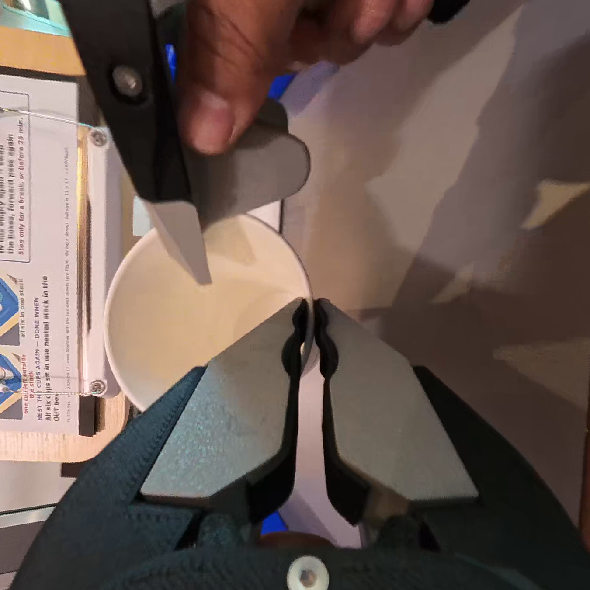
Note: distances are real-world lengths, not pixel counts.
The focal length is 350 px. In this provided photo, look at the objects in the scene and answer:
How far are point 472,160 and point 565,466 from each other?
0.128 metres

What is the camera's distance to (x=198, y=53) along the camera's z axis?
9.5 centimetres

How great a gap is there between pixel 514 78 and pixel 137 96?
14.2cm

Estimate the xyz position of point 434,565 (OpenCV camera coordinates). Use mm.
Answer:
(20, 39, 46)

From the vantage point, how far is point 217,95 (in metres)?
0.099

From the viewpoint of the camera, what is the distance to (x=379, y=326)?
0.682 ft

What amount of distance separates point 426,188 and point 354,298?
0.080 meters

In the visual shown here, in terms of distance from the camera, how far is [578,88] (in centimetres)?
12.3

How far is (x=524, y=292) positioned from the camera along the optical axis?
0.132 meters

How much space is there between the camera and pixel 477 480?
0.062 metres

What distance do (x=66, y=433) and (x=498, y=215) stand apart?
1.163 ft

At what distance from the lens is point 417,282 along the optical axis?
0.183m

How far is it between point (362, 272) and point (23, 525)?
0.782 meters

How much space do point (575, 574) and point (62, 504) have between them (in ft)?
0.281

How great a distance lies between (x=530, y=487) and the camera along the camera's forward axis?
60mm

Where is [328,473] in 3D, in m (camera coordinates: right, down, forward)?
(0.007, 0.038, 0.071)

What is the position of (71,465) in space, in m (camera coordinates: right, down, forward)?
(-1.555, 1.207, 2.422)

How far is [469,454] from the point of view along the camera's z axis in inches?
2.64
